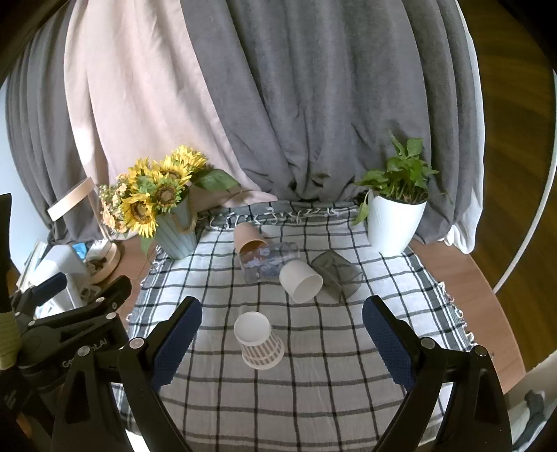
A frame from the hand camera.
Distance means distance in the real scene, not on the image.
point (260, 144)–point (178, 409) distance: 58.5 centimeters
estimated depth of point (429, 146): 38.2 centimeters
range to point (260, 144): 48.6 centimeters
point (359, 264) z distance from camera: 47.2 centimeters
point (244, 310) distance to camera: 40.2 centimeters
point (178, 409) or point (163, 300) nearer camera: Point (178, 409)
